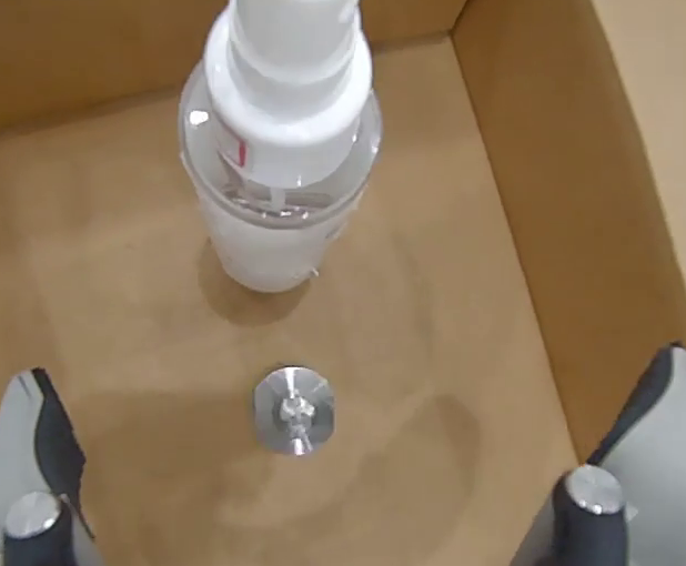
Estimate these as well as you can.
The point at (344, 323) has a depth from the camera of 19.8 cm.
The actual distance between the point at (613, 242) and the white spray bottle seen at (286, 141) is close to 12.6 cm.
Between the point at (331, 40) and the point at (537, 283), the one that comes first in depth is the point at (331, 40).
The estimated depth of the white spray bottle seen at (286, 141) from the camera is 8.5 cm.
